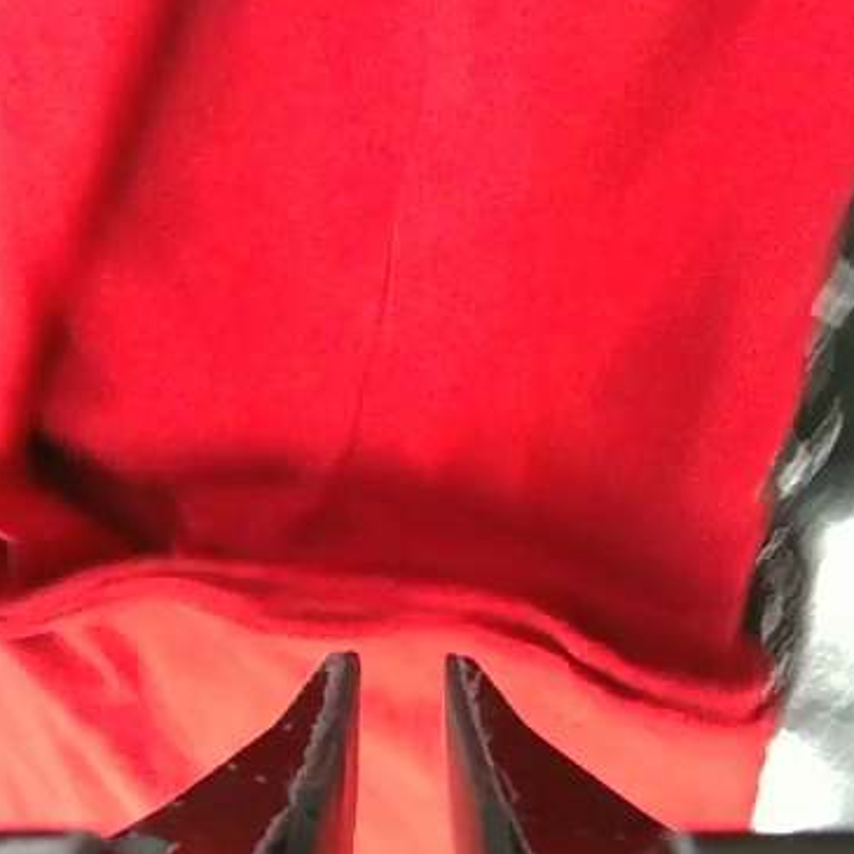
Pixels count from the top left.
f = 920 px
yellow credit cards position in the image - No yellow credit cards in view
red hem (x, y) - (356, 597)
